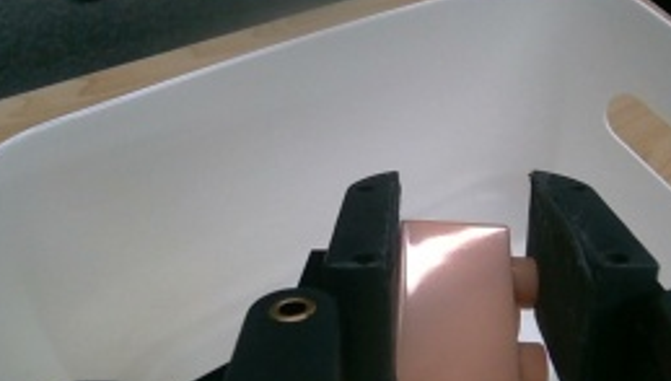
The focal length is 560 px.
Query: Work out which of pixel 371,27 and the orange brick at pixel 449,325 is closer to the camera. Format: JSON
Result: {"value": "orange brick at pixel 449,325"}
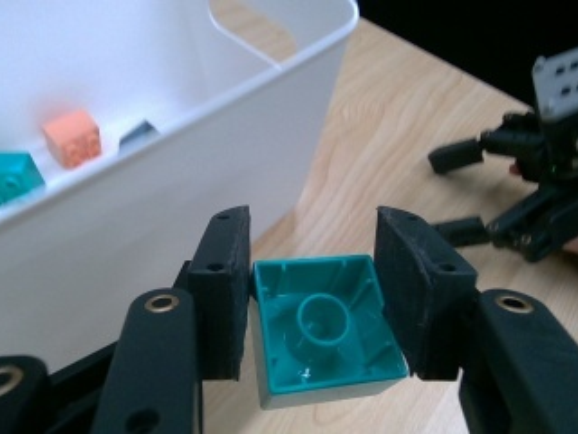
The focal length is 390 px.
Query: Work out which of the teal brick at pixel 6,174 and pixel 96,241 is closer to the camera. Format: JSON
Result: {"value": "pixel 96,241"}
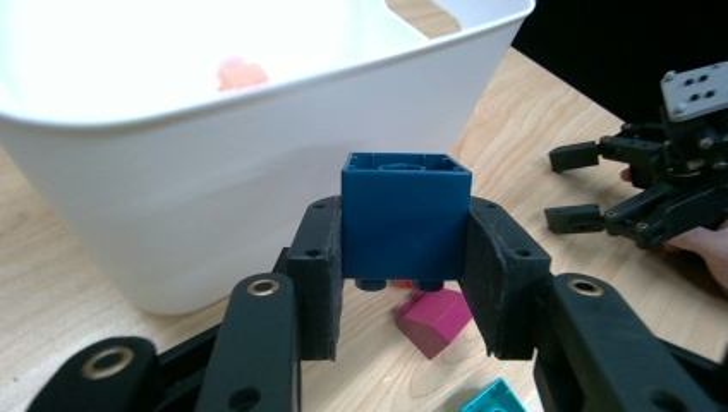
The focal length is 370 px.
Query: Work out which of the blue brick at pixel 404,193 and the bin wall at pixel 174,196 is closer to the camera. Format: JSON
Result: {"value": "blue brick"}
